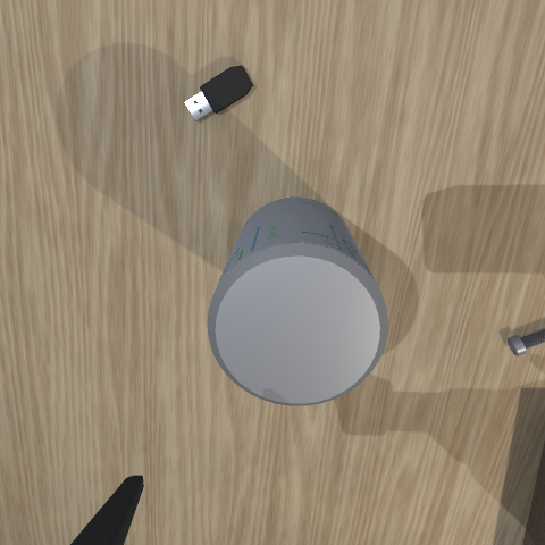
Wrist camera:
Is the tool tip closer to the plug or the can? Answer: the can
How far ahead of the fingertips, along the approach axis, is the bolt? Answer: approx. 17.7 cm
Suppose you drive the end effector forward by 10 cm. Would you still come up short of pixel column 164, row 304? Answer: yep
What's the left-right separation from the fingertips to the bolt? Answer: right by 15.2 cm
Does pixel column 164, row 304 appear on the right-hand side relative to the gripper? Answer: nope
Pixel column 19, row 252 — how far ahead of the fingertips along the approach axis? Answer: approx. 19.3 cm
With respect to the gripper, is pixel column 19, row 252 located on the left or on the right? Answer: left
